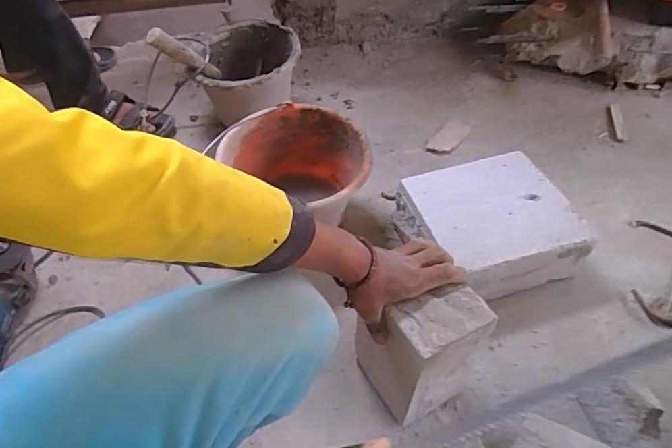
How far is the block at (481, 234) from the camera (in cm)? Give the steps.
Endpoints: (403, 237), (562, 193)
Real size ~ 26.5 cm
Size in pixels = sqrt((562 - 403)**2 + (237 - 193)**2) = 165 px
Focal length ~ 490 px
Distance from the camera = focal length * real size / size in pixels = 490 * 26.5 / 165 = 78.7 cm
